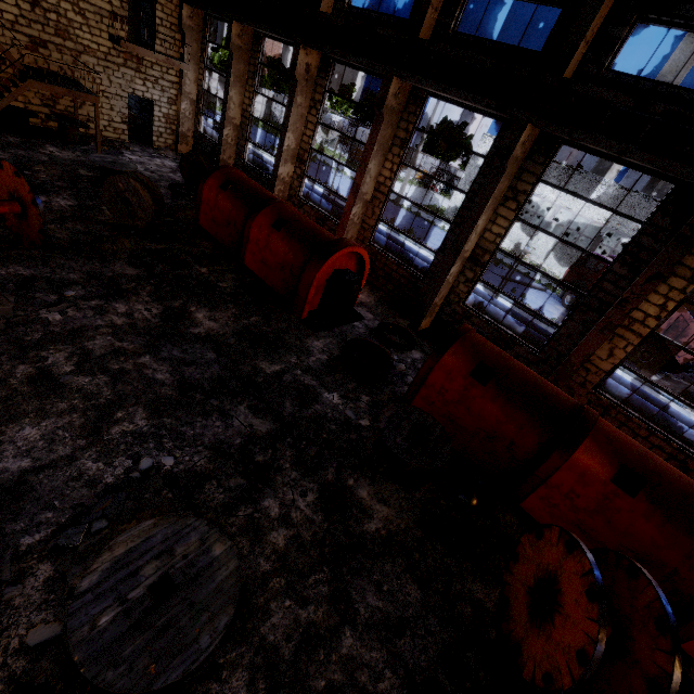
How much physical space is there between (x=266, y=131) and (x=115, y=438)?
4601 cm

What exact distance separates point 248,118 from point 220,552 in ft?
60.9

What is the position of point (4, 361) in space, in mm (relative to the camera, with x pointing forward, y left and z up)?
(5910, 5827, -249)

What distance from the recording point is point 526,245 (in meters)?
31.2

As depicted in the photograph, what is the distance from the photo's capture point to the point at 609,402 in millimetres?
9664

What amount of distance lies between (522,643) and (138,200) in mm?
13853

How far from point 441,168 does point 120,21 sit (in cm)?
4388

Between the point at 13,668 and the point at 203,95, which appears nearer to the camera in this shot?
the point at 13,668

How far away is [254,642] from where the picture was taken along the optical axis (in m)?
4.12

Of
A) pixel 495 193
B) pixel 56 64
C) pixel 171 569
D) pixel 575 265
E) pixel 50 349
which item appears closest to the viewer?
pixel 171 569

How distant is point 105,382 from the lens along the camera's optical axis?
6.25 meters

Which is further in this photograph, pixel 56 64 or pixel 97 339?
pixel 56 64

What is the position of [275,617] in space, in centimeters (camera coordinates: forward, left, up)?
(437, 89, -341)

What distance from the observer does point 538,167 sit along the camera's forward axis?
375 inches

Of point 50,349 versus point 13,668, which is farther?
point 50,349

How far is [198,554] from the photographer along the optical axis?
4.01 metres

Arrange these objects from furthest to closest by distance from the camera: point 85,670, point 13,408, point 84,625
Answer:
point 13,408 > point 84,625 > point 85,670

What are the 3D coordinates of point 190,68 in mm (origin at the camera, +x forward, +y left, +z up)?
(17922, 8093, 14366)

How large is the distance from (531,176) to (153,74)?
18909 mm

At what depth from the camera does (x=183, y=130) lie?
19.4 m

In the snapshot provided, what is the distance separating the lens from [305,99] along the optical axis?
13.8 metres

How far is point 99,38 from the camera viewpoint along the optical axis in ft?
50.3

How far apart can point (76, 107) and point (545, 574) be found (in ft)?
77.4
